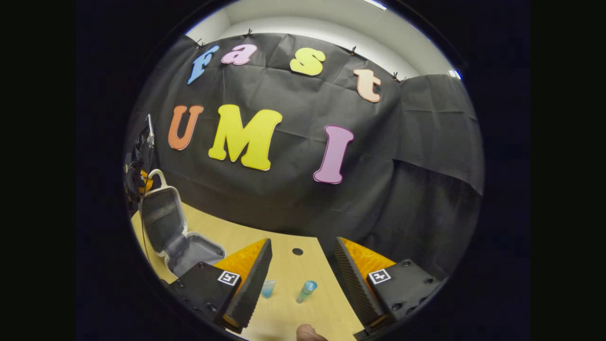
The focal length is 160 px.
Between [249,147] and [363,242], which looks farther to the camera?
[363,242]

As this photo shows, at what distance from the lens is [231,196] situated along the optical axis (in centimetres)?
74.7

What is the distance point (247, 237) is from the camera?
0.71m

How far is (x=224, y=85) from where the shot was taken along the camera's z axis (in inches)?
23.52

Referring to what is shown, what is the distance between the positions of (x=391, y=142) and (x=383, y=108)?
0.798 feet

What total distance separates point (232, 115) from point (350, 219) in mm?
919

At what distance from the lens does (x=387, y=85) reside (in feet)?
2.37

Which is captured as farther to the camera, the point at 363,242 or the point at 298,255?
the point at 363,242

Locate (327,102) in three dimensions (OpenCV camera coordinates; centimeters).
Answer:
(13.3, -48.8, 69.9)

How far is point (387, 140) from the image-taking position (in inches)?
31.96

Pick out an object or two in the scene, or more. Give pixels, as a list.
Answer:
- open suitcase (182,246)

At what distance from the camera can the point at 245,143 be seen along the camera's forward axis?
697mm

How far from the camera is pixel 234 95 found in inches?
24.54

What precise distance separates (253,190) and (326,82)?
30.06 inches

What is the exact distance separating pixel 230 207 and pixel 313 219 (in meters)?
0.46

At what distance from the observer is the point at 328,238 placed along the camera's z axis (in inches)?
35.31

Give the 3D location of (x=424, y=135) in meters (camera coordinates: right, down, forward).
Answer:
(0.696, -0.314, 0.634)
